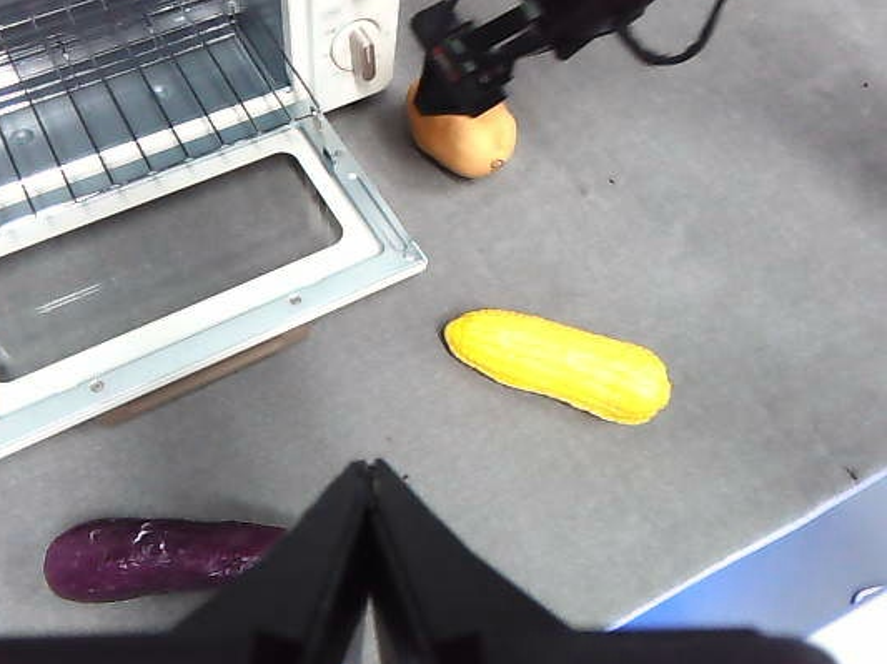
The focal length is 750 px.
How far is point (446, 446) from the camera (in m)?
0.462
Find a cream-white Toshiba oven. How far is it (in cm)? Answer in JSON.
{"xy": [105, 190], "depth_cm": 50.1}
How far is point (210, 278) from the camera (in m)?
0.517
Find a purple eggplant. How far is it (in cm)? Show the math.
Position in the image: (127, 556)
Opposite edges: (161, 520), (166, 591)
Size in the image = sqrt((166 - 161)^2 + (591 - 520)^2) = 71 px
True size: about 3.6 cm
Depth = focal length * true size / size in the image = 750 * 3.6 / 71 = 38.0 cm
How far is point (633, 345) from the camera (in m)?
0.462
